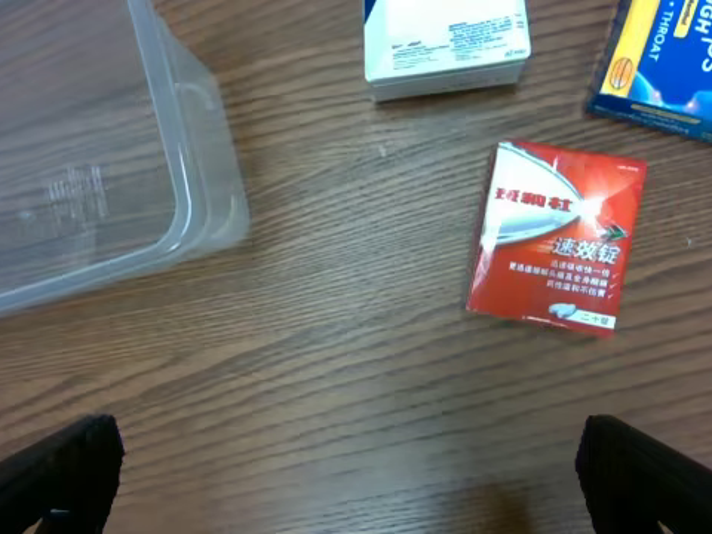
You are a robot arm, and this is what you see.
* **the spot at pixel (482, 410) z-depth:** 10.7 in
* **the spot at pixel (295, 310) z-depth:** 11.3 in
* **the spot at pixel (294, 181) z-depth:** 11.3 in
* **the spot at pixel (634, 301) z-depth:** 10.3 in
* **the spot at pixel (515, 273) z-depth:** 9.5 in
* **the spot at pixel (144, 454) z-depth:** 11.8 in
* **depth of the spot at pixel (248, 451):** 11.5 in
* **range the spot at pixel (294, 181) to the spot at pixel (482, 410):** 6.7 in
